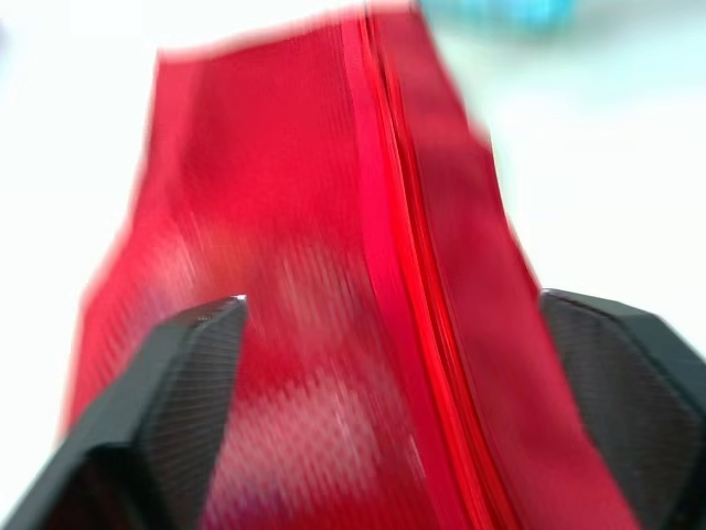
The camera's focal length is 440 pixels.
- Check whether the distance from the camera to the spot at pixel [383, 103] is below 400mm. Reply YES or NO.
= YES
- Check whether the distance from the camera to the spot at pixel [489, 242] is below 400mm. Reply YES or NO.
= YES
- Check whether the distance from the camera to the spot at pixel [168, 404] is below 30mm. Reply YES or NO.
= NO
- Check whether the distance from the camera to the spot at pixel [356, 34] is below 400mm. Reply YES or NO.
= YES
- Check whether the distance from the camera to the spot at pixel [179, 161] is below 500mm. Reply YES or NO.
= YES
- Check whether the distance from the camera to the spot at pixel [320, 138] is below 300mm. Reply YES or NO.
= YES
